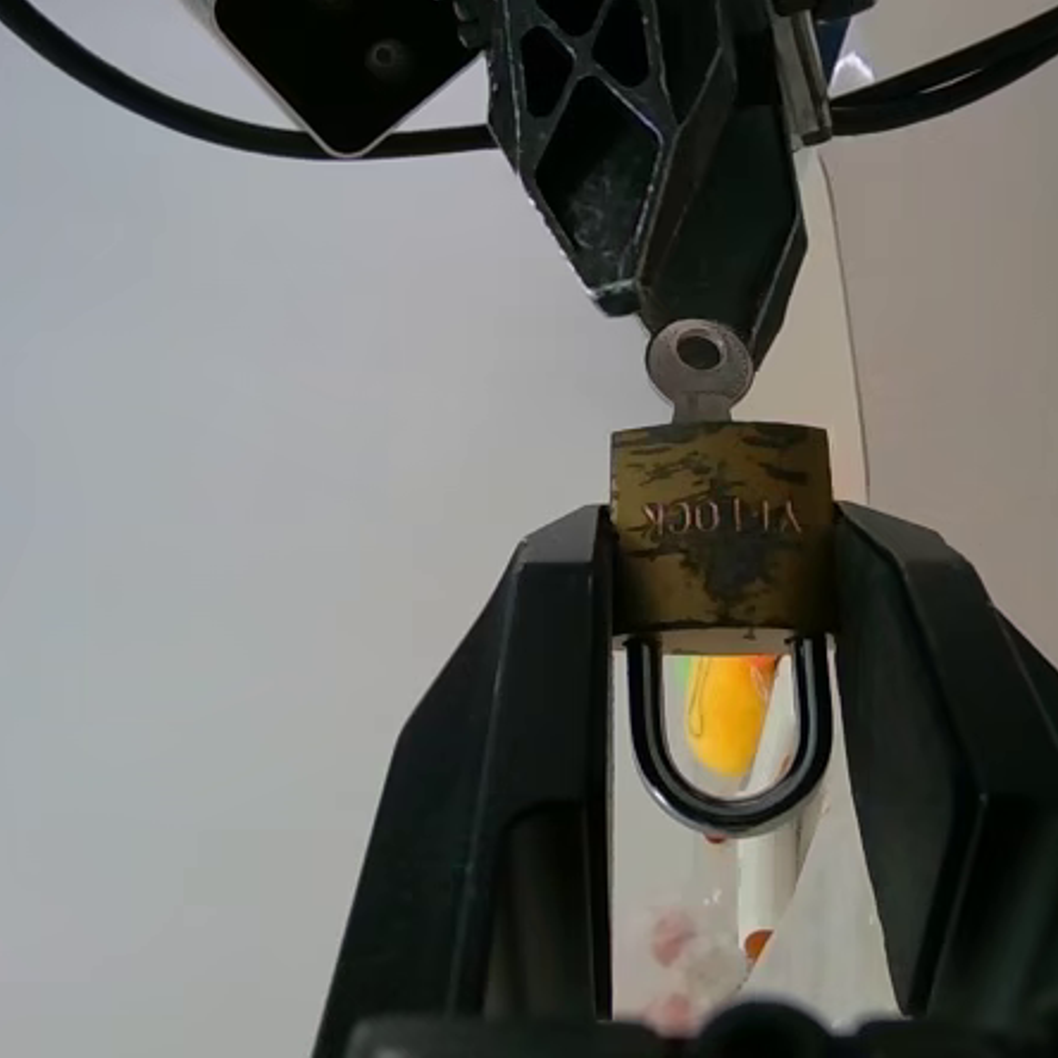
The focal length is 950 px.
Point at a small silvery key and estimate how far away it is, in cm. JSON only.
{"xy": [699, 368], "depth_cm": 10.5}
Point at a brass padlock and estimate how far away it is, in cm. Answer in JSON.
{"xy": [723, 527], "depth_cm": 9.2}
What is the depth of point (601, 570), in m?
0.084
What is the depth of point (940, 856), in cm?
6.5
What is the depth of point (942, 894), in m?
0.065
